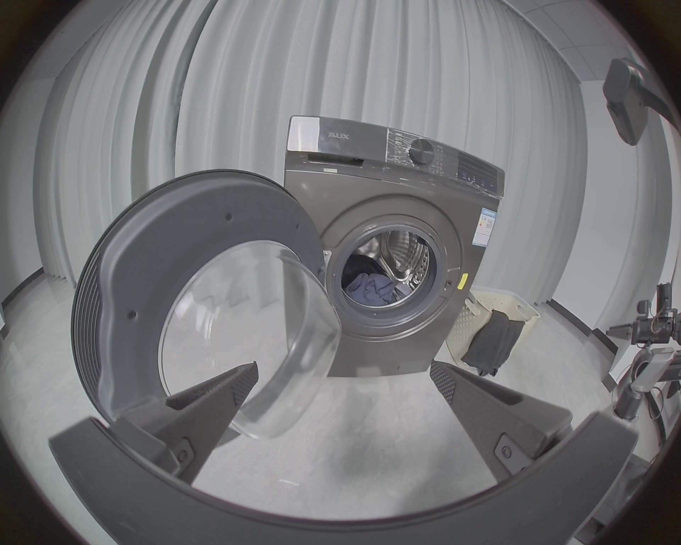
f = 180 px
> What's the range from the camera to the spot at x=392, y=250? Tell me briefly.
The scene depth at the spot at x=392, y=250 is 31.1 inches.
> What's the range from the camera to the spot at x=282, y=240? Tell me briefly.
The scene depth at the spot at x=282, y=240 is 10.4 inches.
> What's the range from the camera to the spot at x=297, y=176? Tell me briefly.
The scene depth at the spot at x=297, y=176 is 14.4 inches.
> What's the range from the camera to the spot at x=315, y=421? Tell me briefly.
The scene depth at the spot at x=315, y=421 is 20.1 inches.
